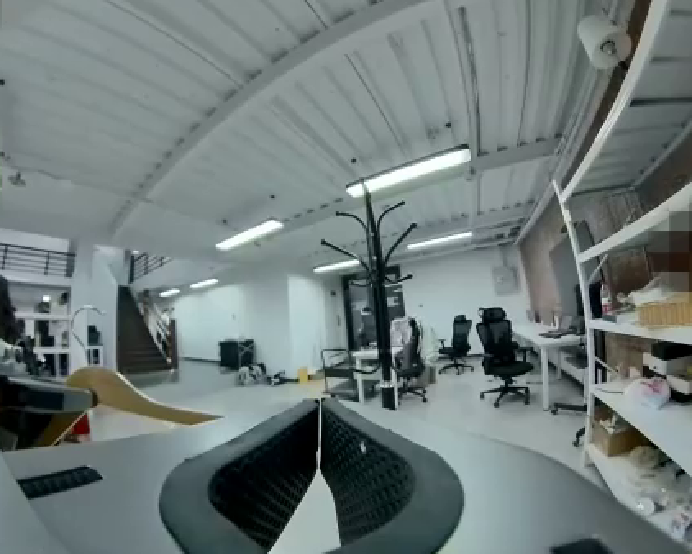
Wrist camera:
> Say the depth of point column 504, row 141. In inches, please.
93.3in
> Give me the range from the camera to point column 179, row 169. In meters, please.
1.884m
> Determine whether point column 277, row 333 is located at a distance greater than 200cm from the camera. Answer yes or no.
yes
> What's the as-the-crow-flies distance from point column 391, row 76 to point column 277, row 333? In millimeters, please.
4834mm
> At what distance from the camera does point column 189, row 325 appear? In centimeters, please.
578.1cm
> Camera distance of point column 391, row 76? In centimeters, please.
155.7cm
